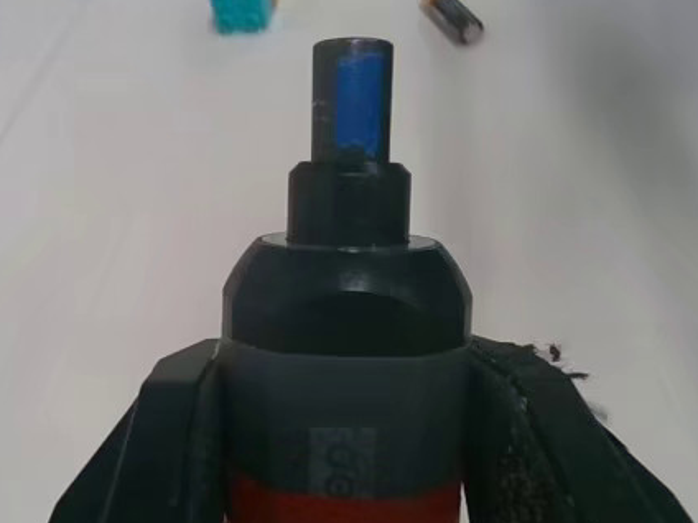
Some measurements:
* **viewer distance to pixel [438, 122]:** 317 millimetres.
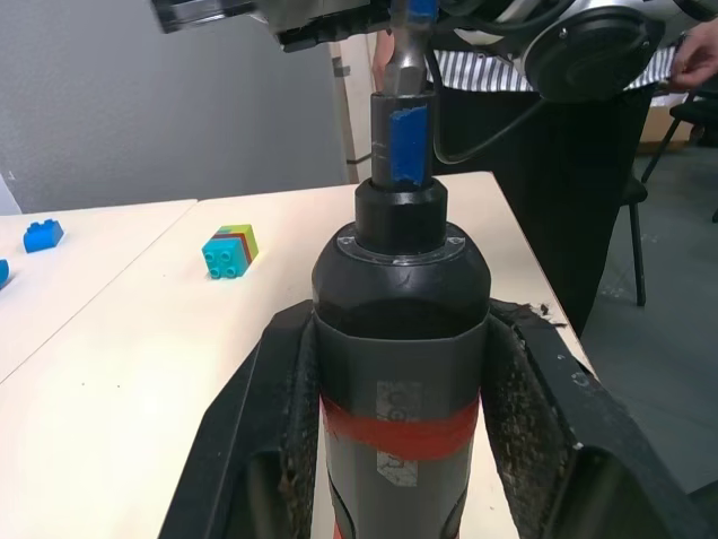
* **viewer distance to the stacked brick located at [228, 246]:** 398 millimetres.
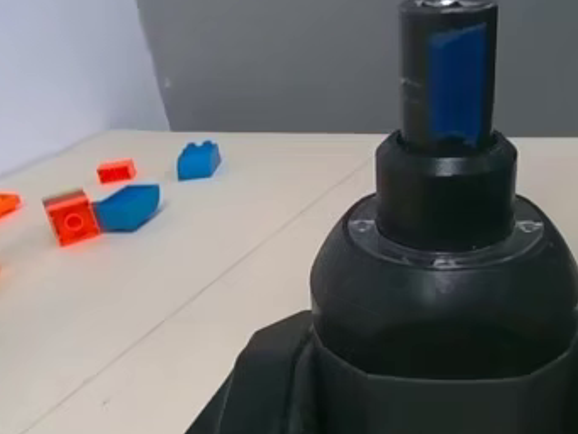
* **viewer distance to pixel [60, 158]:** 778 millimetres.
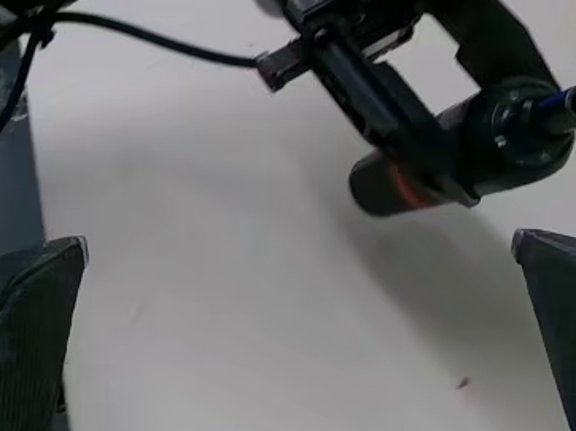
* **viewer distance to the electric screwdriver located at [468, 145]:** 209 millimetres.
